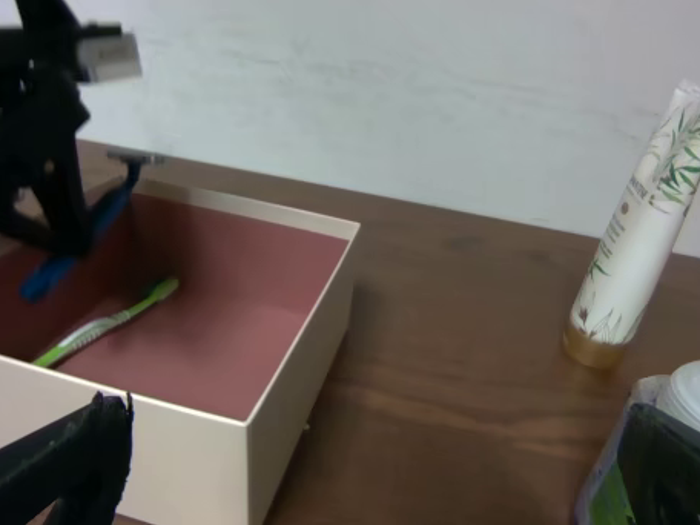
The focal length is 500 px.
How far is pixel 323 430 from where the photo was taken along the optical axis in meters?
0.306

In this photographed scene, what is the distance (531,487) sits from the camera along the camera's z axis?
0.925 feet

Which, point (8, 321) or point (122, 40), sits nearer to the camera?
point (122, 40)

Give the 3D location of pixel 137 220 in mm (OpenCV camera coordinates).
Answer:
(-164, -33, 393)

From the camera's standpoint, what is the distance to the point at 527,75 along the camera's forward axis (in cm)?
50.6

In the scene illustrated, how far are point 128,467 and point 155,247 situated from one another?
0.328m

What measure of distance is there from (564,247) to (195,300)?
1.289 feet

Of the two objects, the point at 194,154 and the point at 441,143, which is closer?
the point at 441,143

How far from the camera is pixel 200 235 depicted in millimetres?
385

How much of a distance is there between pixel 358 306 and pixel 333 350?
0.073 meters

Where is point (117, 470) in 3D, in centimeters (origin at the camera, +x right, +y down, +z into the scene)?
(-4.2, 3.8, 9.2)

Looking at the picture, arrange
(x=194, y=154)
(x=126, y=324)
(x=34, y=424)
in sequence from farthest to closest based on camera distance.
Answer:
(x=194, y=154) → (x=126, y=324) → (x=34, y=424)

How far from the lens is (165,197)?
0.376 metres

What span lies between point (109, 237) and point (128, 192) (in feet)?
0.184

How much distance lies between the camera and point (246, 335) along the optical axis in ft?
1.219

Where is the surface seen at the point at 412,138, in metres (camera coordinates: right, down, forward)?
(0.072, -0.142, 0.569)

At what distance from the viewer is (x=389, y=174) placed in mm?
597

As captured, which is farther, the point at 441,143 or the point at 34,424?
the point at 441,143

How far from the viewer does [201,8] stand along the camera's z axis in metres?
0.555

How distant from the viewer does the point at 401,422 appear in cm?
31.5

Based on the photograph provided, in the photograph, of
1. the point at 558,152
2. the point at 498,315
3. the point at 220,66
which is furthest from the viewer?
the point at 220,66

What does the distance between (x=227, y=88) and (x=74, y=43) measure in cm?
34.9

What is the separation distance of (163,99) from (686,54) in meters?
0.577
